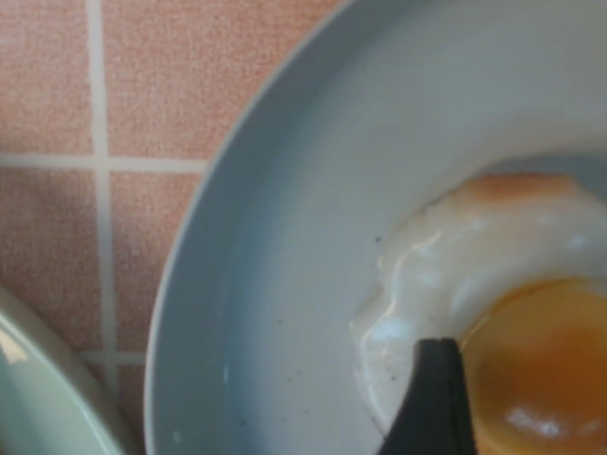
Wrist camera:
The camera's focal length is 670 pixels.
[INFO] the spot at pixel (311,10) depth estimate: 125 mm
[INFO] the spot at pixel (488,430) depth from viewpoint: 122 mm
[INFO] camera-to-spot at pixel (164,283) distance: 117 mm
